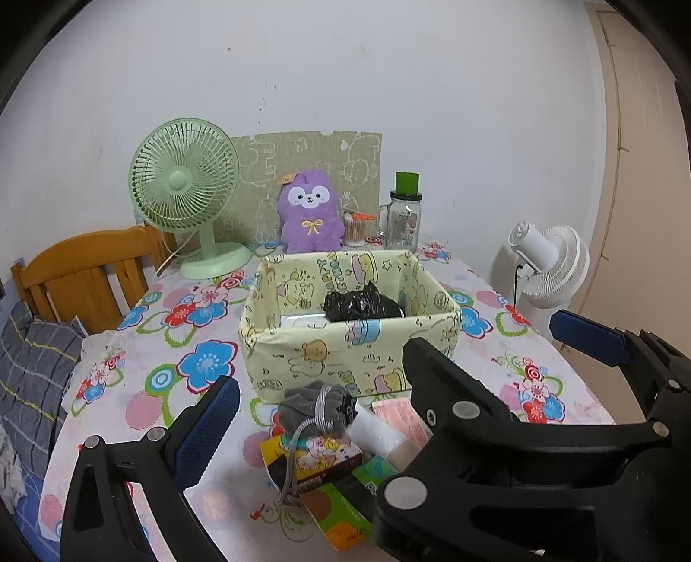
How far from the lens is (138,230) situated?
0.524 meters

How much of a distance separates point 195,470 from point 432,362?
0.090 m

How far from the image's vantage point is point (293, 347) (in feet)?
0.669

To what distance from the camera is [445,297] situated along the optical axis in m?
0.250

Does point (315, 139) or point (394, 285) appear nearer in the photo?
point (394, 285)

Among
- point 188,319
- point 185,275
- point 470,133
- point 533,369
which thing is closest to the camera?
point 533,369

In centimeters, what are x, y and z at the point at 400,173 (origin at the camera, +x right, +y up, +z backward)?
(11.3, 27.8, -52.0)

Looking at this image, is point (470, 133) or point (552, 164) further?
point (552, 164)

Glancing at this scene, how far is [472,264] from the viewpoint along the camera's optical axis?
0.822 meters

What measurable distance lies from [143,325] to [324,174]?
20.21 inches

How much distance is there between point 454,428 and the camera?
56 mm

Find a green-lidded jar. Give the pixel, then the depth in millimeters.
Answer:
(404, 217), 556 millimeters

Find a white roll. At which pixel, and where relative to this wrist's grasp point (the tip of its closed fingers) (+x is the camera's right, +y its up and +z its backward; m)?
(375, 427), offset (0.023, -0.072, -0.077)

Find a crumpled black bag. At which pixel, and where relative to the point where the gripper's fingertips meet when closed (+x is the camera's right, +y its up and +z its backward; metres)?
(361, 304), offset (0.016, 0.032, -0.189)

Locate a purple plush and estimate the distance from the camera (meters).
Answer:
[309, 212], 0.536 meters

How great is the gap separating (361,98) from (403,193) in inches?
10.97

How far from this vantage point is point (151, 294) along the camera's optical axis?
0.436 meters

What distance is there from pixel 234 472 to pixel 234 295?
0.314 m

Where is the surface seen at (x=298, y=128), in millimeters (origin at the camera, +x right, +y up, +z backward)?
(-120, 418, -533)

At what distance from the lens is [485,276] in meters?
0.860

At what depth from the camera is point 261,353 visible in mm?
201

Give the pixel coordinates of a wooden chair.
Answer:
(82, 269)

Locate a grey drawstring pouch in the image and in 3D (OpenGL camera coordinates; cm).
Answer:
(315, 406), at (-2.5, -7.8, -18.8)
